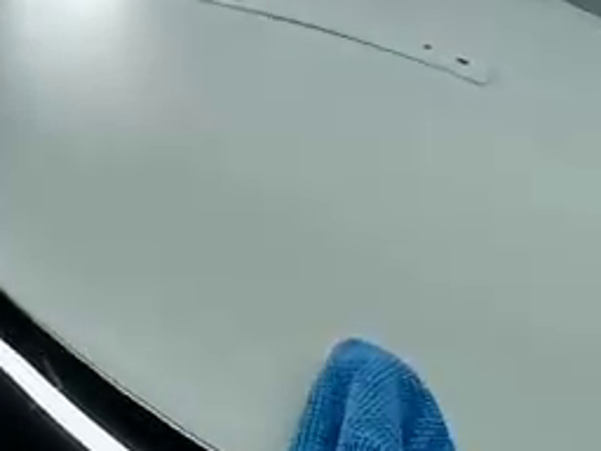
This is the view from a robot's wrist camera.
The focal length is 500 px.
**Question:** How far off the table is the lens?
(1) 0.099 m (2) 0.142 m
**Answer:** (2) 0.142 m

